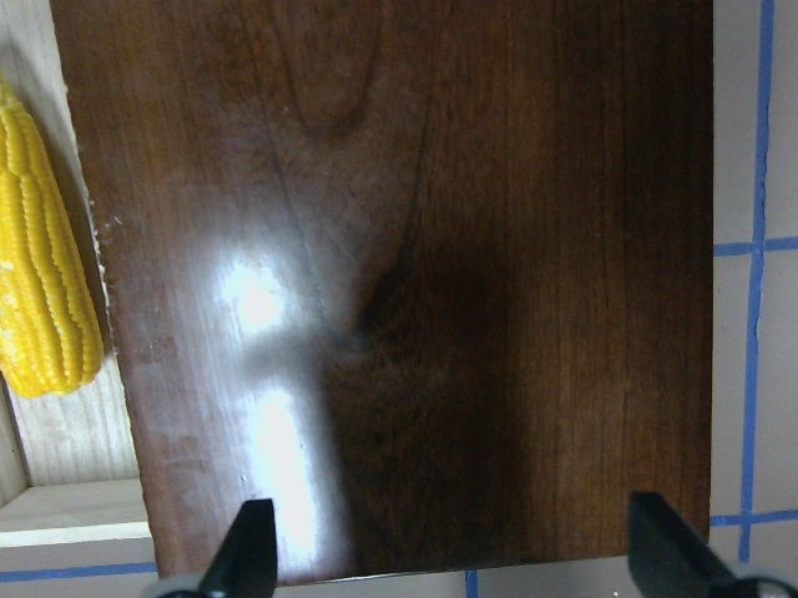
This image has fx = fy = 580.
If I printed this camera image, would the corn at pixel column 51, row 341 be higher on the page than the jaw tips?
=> yes
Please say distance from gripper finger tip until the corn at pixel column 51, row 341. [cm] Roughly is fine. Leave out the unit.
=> 24
